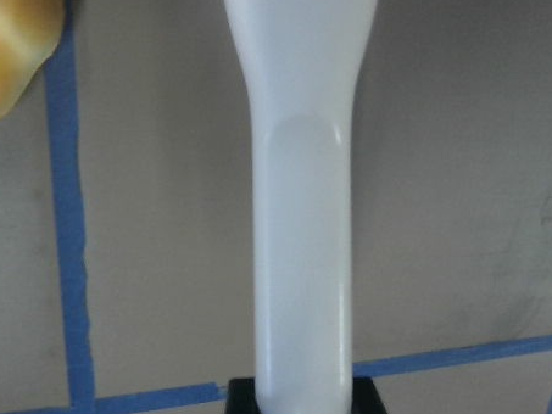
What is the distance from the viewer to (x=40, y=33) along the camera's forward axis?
16.0 cm

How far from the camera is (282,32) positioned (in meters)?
0.134

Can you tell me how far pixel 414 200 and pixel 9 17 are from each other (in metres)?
0.165

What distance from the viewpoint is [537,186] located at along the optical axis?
0.257 meters

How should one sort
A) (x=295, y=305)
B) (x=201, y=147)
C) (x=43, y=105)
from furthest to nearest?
1. (x=201, y=147)
2. (x=43, y=105)
3. (x=295, y=305)

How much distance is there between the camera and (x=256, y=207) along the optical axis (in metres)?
0.140

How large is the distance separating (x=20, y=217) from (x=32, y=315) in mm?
39

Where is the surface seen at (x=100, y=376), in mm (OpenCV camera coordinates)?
(-69, 67, 221)

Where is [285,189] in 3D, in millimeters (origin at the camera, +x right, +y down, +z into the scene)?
(2, -4, 137)

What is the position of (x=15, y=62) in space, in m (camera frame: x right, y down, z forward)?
(-0.074, -0.041, 0.158)

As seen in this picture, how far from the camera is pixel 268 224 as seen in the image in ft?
0.453

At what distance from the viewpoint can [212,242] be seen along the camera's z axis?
0.217m

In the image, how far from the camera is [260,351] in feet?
0.466

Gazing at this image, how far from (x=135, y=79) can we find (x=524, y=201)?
178 mm

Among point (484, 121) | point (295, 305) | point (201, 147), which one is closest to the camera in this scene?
point (295, 305)

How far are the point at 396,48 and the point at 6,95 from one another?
0.449 ft

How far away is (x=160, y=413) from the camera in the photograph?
235 millimetres

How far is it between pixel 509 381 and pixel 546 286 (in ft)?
0.181

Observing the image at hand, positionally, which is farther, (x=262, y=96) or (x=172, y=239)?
(x=172, y=239)

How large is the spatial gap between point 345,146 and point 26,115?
0.356 feet

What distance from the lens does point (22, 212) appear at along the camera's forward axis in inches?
7.54

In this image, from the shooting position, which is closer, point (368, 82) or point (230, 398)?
point (230, 398)
